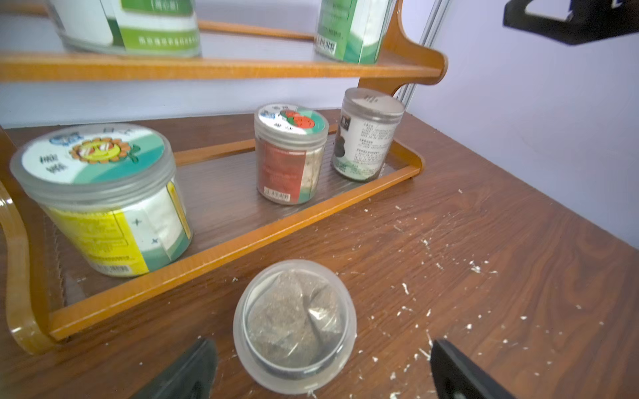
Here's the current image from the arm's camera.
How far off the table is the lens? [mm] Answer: 208 millimeters
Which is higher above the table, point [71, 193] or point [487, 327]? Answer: point [71, 193]
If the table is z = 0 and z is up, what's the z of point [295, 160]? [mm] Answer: 74 millimeters
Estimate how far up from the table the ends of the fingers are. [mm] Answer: 107 millimeters
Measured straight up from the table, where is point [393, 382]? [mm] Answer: 0 millimeters
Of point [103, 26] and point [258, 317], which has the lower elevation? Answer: point [258, 317]
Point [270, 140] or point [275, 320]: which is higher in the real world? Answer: point [270, 140]
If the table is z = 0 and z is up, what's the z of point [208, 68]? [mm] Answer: 158 millimeters
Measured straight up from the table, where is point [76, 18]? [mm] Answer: 171 millimeters
